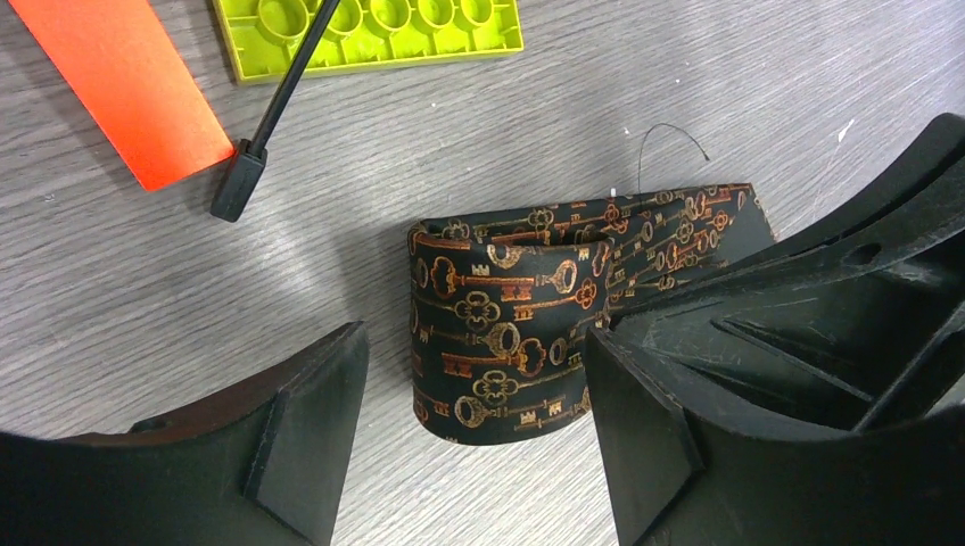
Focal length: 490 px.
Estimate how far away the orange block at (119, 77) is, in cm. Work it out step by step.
Real size: about 2.5 cm
Endpoints: (83, 104), (171, 40)
Size in the image = sqrt((171 - 83)^2 + (104 - 40)^2) = 109 px
Depth = focal length * real size / size in the image = 490 * 2.5 / 109 = 11.2 cm
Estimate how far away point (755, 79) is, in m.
0.28
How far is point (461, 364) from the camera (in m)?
0.14
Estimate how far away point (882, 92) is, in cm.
36.9
